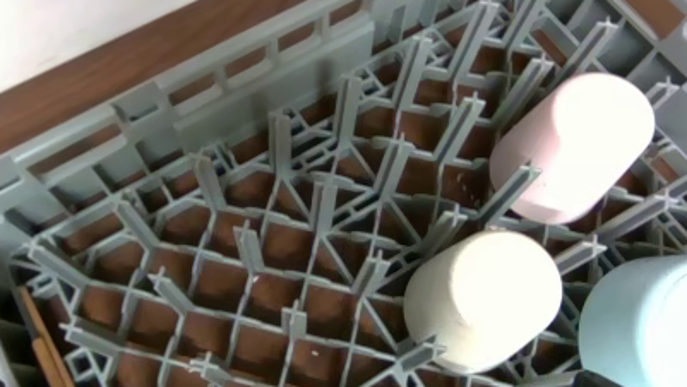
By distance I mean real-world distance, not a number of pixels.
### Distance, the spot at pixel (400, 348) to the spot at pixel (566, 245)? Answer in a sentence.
They're about 0.142 m apart.

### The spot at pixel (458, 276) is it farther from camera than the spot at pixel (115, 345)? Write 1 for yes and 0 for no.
0

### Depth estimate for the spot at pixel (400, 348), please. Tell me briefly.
Somewhere near 0.362 m.

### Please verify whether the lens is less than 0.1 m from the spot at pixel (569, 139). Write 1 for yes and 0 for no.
0

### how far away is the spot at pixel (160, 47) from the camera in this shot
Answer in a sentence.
The camera is 0.465 m from the spot at pixel (160, 47).

